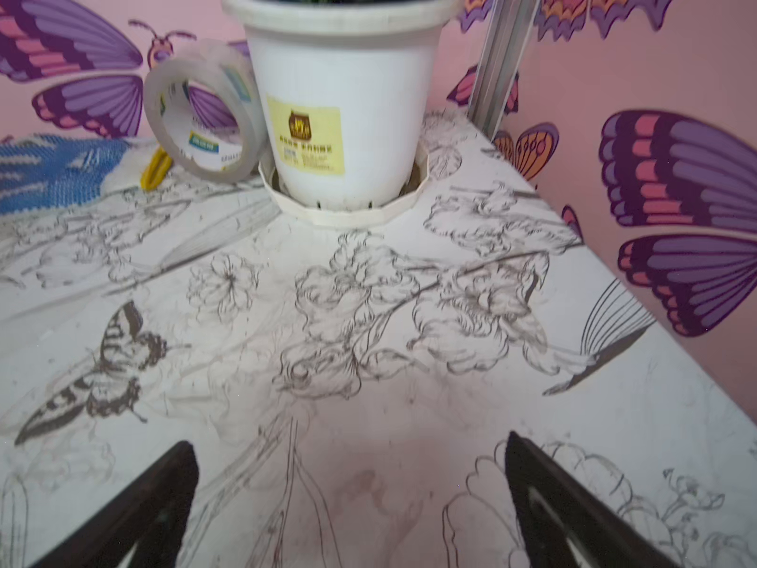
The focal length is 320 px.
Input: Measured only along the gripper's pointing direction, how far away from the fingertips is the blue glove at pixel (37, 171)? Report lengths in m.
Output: 0.270m
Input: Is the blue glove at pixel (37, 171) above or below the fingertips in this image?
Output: above
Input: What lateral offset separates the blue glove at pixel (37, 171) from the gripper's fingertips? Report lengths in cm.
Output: 32.2cm left
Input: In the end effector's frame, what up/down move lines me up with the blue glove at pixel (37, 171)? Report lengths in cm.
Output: 3.4cm up
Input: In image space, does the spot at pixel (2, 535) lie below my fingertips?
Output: yes
